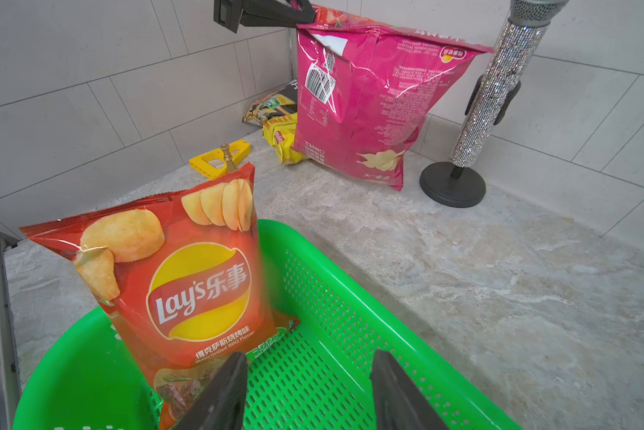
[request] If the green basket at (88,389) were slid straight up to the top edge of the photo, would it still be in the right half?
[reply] no
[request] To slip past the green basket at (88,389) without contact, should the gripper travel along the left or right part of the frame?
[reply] right
